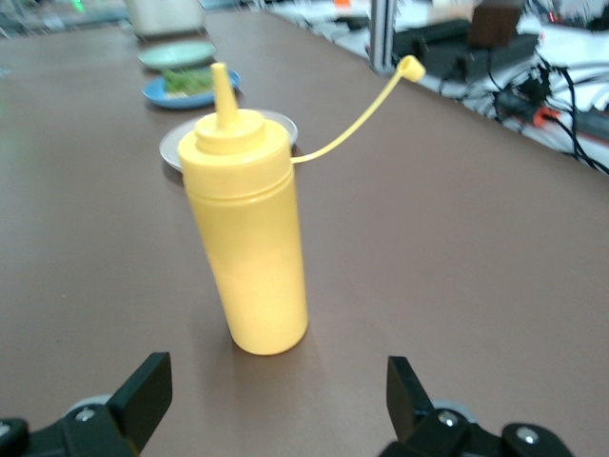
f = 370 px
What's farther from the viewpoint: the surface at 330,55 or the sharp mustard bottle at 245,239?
the surface at 330,55
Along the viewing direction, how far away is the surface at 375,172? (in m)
0.479 metres
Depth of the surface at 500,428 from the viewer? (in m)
0.228 metres
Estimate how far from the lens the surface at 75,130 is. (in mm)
662 millimetres
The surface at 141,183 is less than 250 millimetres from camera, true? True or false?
false
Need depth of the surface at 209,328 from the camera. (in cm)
30.3 centimetres
